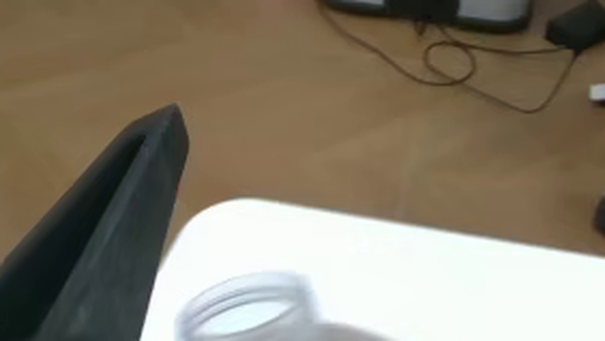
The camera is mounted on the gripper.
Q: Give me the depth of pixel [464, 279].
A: ~0.30 m.
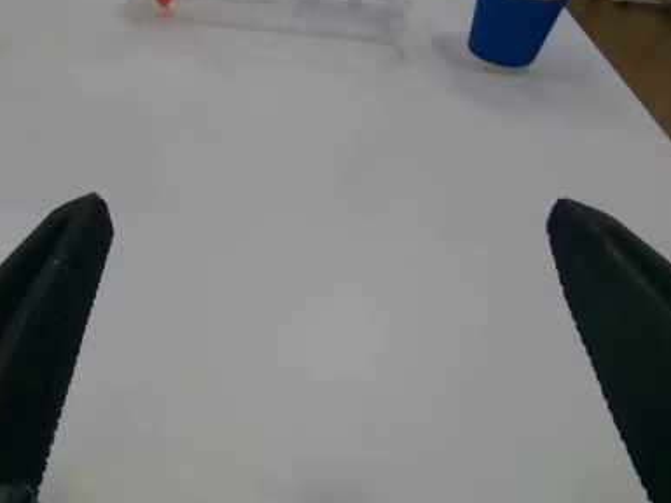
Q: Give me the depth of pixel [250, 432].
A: ~0.23 m.
